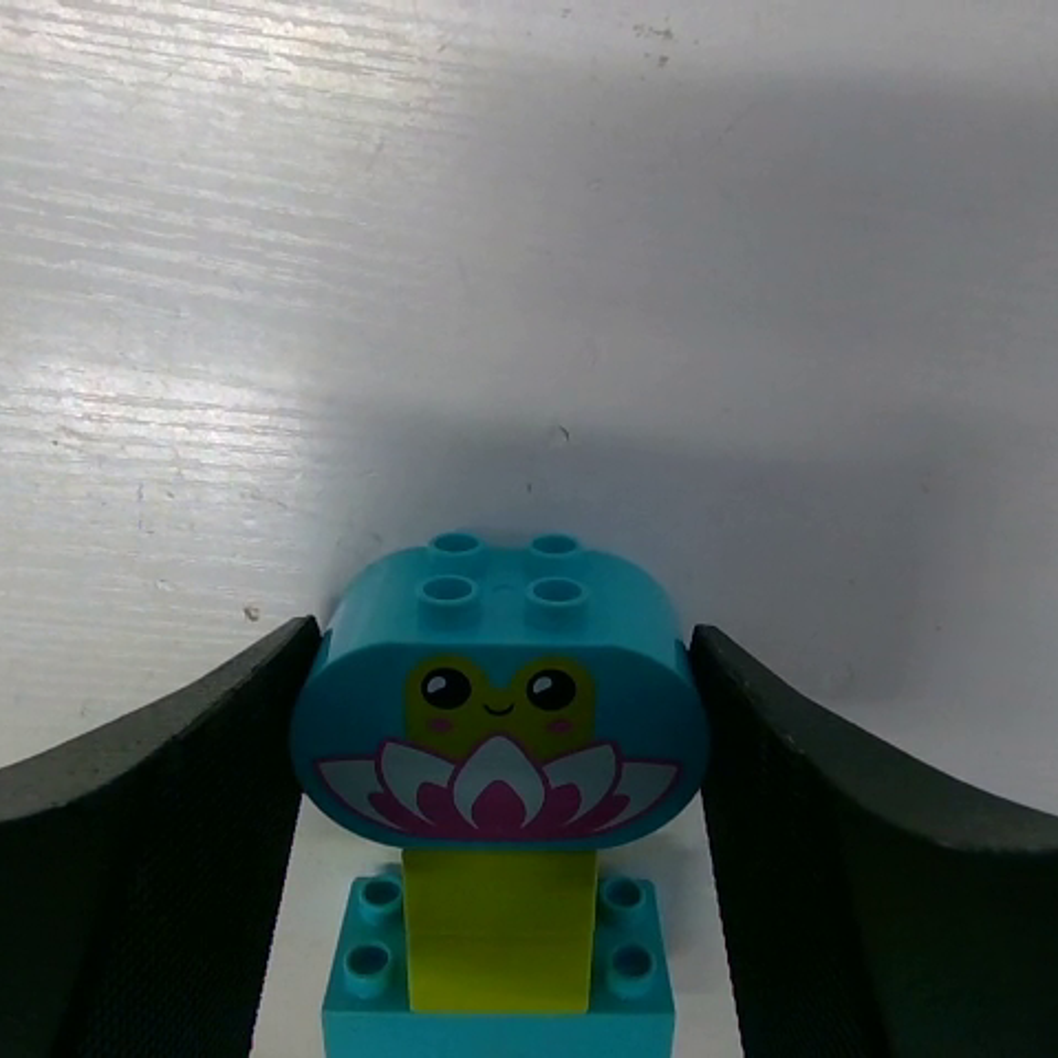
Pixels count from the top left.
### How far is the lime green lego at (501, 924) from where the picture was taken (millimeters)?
approx. 143 mm

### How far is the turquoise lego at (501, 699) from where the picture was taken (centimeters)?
approx. 12.2 cm

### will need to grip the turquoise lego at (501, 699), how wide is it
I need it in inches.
approx. 2.2 in

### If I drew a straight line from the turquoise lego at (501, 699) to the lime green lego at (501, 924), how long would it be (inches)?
approx. 1.8 in

